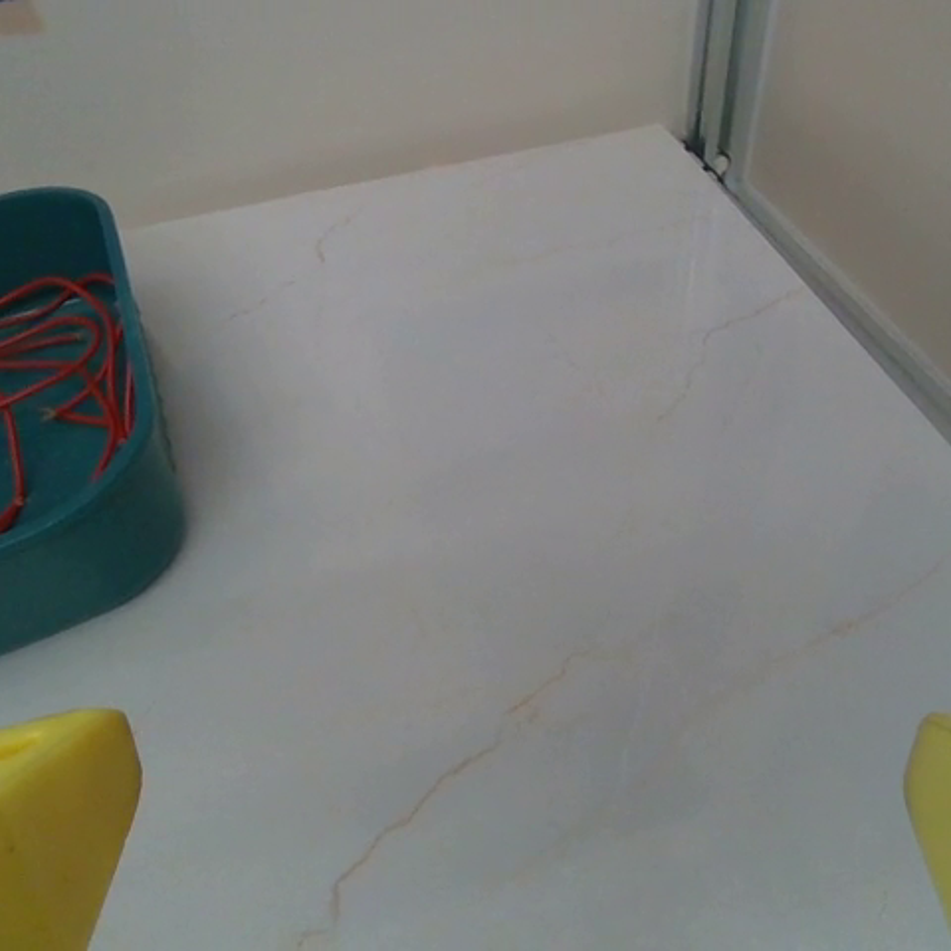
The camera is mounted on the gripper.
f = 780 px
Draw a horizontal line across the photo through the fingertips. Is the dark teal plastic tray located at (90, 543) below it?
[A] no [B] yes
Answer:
A
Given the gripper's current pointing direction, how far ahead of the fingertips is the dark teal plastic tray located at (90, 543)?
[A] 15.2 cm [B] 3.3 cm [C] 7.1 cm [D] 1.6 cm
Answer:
A
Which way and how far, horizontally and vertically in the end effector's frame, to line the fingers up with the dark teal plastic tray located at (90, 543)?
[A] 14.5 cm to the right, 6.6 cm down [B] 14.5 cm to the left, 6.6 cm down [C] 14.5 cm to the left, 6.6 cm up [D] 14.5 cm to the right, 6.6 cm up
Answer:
B
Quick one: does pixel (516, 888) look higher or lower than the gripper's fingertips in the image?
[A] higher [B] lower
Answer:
B
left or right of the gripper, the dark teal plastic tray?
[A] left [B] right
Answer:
A
